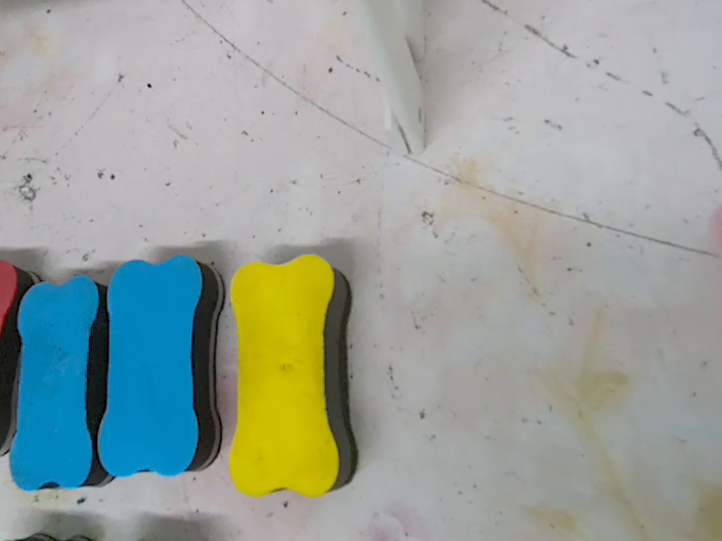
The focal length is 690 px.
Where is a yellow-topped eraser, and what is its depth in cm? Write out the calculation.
Pixel: (290, 303)
Edge pixels: (239, 375), (346, 375)
Size in pixels = 346 - 239 = 107 px
True size ~ 3.5 cm
Distance = focal length * true size / size in pixels = 690 * 3.5 / 107 = 22.6 cm
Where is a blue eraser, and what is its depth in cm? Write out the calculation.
Pixel: (161, 422)
Edge pixels: (109, 364), (212, 367)
Size in pixels = sqrt((212 - 109)**2 + (367 - 364)**2) = 103 px
True size ~ 3.7 cm
Distance = focal length * true size / size in pixels = 690 * 3.7 / 103 = 24.8 cm
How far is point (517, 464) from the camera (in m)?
0.208
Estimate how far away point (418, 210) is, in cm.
24.2
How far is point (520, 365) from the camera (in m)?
0.216
